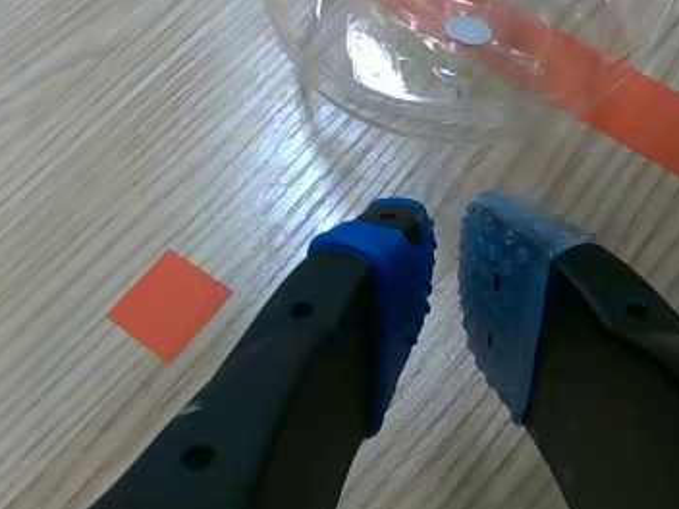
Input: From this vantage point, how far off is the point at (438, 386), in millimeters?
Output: 150mm
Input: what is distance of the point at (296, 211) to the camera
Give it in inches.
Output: 6.8in
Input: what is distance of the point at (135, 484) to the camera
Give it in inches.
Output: 2.6in
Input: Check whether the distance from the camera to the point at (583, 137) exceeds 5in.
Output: yes
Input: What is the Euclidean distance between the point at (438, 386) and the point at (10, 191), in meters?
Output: 0.115m
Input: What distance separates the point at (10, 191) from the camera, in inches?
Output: 7.4in
